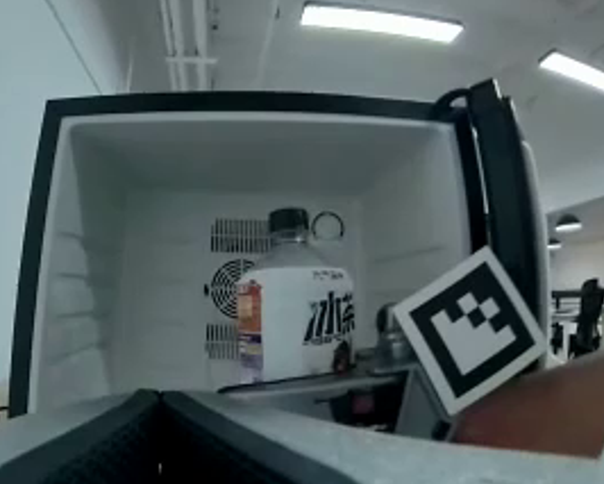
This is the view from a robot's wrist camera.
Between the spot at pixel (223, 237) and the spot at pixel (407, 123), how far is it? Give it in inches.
Around 11.0 inches
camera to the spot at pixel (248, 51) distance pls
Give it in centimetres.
Around 363.3 centimetres
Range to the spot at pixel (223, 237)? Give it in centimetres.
Around 48.1 centimetres
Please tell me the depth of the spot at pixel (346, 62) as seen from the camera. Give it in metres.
Around 3.919 metres
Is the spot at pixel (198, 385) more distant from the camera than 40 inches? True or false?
False
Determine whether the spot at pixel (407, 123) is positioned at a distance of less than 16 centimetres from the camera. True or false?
False
